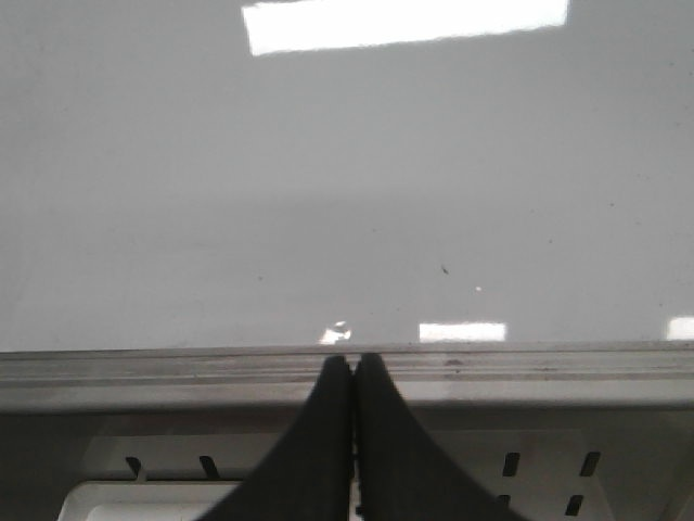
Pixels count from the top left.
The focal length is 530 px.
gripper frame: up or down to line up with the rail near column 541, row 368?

Down.

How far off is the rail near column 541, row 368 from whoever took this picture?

Around 6.6 inches.

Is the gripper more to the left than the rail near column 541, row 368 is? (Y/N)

Y

